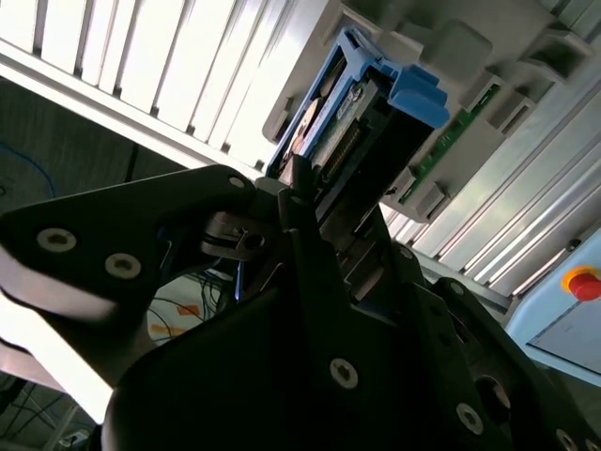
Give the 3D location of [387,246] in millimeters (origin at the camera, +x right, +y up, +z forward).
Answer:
(31, -8, 130)

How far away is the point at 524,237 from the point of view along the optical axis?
42.2cm

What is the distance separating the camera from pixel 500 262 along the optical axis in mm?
442

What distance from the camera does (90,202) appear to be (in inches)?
3.17

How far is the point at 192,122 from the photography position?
383mm

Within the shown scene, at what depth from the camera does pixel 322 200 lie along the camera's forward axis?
139 millimetres

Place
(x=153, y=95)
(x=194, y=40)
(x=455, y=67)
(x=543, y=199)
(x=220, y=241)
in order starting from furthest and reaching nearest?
(x=543, y=199), (x=153, y=95), (x=194, y=40), (x=455, y=67), (x=220, y=241)

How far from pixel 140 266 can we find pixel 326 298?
39mm

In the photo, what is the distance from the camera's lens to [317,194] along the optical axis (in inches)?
5.39

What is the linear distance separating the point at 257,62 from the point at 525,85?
244 millimetres

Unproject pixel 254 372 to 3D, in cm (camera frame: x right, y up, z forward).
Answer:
(-0.8, -2.7, 6.6)

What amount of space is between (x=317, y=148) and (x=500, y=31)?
0.834 ft

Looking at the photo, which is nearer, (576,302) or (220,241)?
(220,241)

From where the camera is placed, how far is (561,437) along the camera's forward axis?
0.260ft

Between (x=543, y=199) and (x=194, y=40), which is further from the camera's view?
(x=543, y=199)

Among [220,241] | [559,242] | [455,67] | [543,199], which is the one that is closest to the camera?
[220,241]

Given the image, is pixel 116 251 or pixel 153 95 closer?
pixel 116 251

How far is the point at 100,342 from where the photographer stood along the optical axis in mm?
67

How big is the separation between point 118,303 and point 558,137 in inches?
16.64

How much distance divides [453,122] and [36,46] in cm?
40.6

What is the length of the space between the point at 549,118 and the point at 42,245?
41.7 centimetres

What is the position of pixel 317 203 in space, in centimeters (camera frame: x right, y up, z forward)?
(0.7, 0.8, 13.9)

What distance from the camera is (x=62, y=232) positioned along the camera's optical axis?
7.1 centimetres
